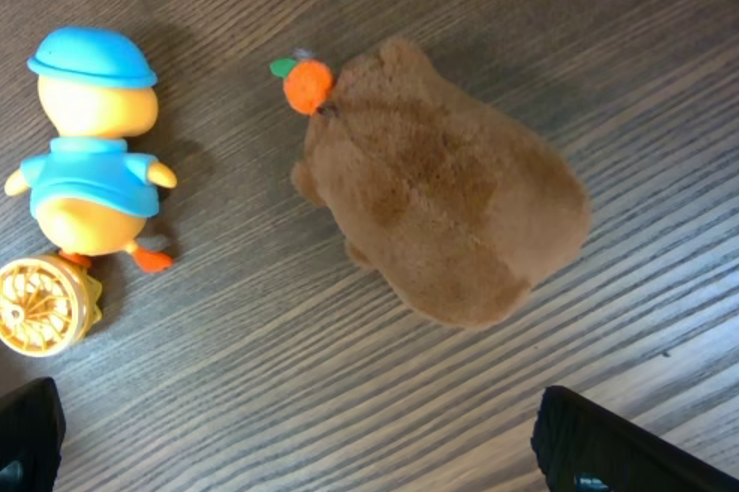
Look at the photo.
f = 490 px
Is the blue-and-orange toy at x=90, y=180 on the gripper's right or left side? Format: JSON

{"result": "left"}

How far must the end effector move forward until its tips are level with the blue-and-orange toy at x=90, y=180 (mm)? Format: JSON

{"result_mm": 126}

